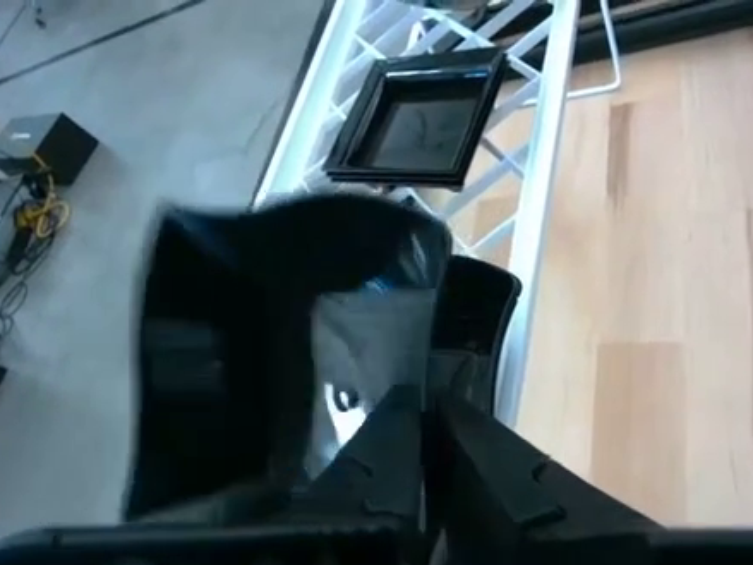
1. how far forward must the claw go to be level with the rack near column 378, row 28
Around 20.7 cm
2. For alignment with the rack, how much vertical motion in the tool frame does the gripper need?
Up 9.5 cm
3. hand lined up w/ the square mini plate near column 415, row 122 to within 3 cm? (Y/N)
N
4. Is the square mini plate beyond where the jaws end up after a 20 cm advance along their pointing direction? (Y/N)
N
5. What direction, left or right, puts the gripper in line with the rack?
Left
